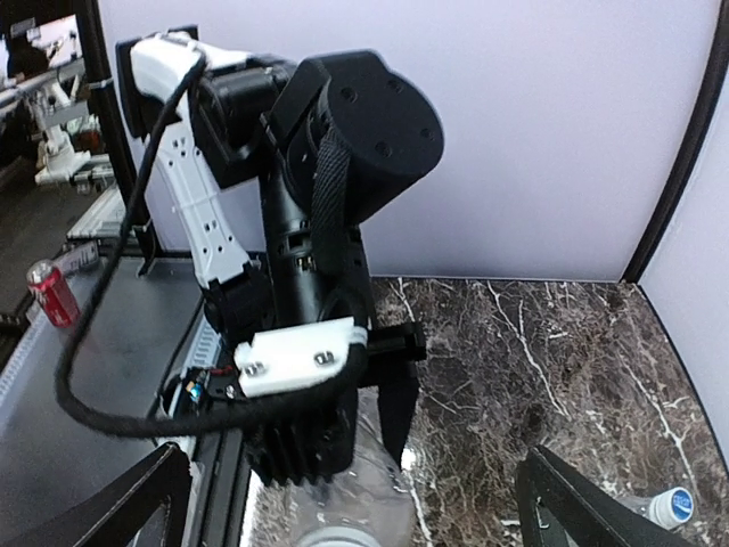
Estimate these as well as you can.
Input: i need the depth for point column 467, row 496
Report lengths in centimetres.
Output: 39.7 cm
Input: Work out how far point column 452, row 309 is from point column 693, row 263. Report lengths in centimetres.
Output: 47.8 cm
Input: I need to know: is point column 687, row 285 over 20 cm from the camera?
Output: yes
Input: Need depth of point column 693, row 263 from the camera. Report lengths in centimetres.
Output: 52.9 cm
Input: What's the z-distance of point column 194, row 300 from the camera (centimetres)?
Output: 62.7 cm
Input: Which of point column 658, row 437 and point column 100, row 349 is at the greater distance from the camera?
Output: point column 100, row 349
